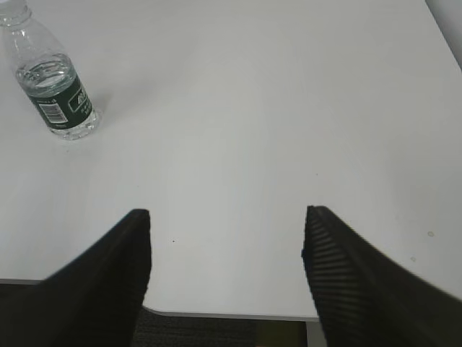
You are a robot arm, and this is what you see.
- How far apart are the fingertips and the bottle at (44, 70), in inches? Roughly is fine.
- 14 in, roughly.
